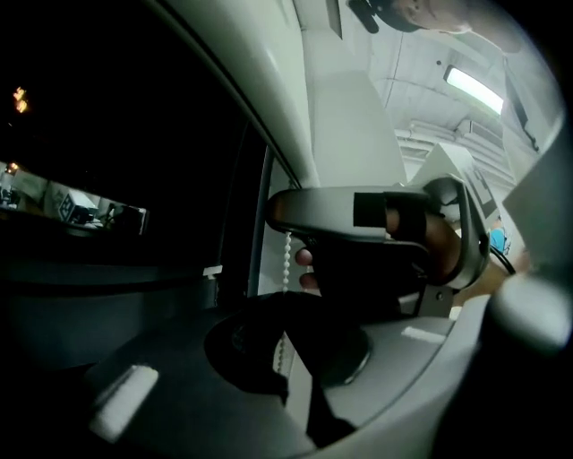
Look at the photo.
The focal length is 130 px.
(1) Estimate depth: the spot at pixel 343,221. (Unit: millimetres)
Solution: roughly 67 mm
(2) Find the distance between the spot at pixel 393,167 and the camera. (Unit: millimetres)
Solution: roughly 172 mm
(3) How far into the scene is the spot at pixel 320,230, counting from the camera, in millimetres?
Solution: roughly 72 mm
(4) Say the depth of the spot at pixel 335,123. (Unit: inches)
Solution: roughly 8 in
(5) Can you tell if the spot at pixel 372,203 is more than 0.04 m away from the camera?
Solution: yes
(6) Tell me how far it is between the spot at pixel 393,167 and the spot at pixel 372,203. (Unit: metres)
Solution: roughly 0.19 m
